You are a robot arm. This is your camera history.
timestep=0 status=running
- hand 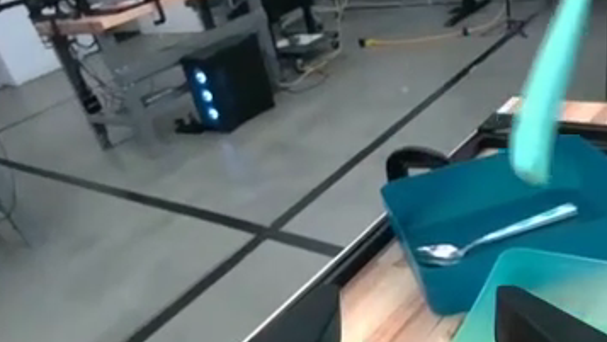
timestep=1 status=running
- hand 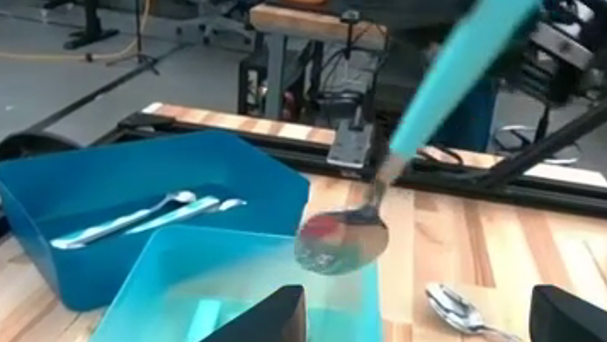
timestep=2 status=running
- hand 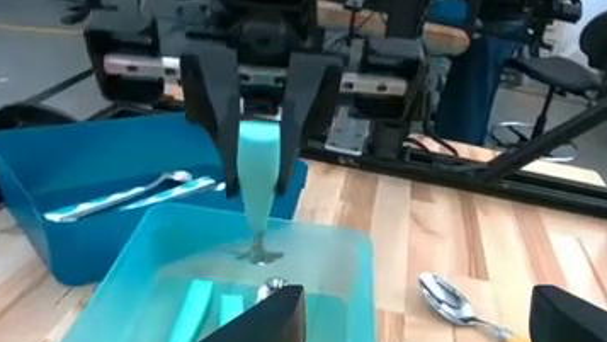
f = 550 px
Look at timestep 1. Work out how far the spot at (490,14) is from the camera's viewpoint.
It's 18 cm away.
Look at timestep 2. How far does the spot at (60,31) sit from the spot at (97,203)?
They're about 385 cm apart.
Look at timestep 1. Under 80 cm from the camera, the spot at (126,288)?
yes
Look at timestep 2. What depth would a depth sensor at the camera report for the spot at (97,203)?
Somewhere near 57 cm.
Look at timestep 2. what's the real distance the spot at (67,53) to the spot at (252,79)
About 365 cm.
